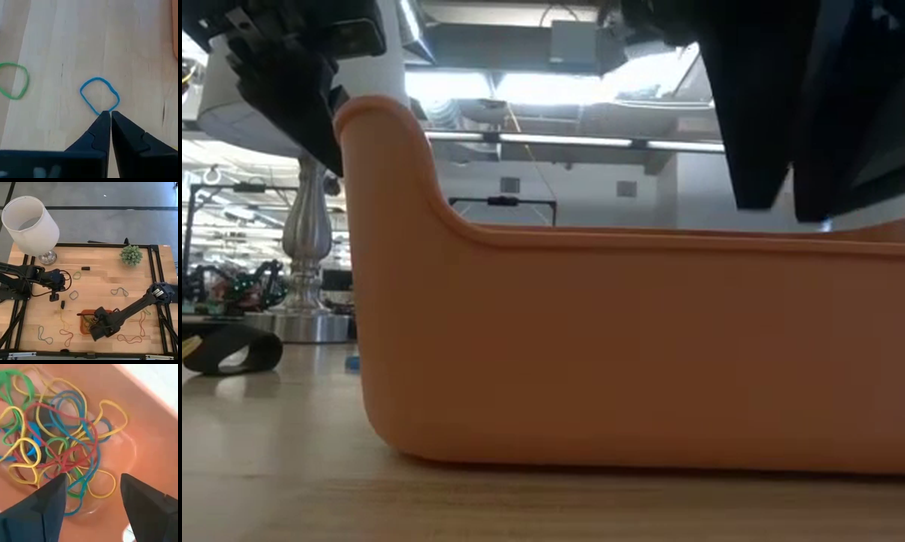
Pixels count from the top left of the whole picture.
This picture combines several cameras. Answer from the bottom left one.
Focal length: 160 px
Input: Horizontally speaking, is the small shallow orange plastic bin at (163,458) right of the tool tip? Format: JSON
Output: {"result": true}
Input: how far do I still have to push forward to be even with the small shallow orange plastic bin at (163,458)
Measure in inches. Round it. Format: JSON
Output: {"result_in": 1}
